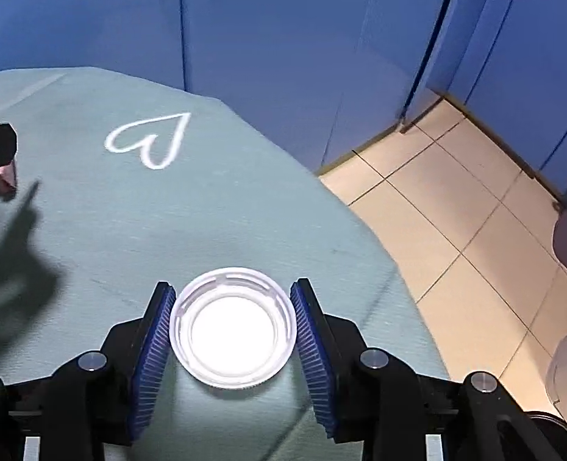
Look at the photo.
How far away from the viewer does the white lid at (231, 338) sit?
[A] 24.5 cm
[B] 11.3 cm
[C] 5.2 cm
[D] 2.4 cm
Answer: B
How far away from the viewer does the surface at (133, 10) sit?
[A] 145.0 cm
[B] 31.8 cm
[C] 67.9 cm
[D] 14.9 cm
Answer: B
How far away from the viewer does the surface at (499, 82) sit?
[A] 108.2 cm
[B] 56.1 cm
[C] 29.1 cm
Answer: A
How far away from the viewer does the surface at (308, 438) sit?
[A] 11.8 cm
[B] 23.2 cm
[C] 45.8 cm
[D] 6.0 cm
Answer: A
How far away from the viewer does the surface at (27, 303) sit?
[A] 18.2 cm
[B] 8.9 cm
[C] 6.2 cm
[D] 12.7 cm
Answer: D
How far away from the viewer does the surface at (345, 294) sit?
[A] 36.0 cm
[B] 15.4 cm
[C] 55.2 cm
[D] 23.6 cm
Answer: B
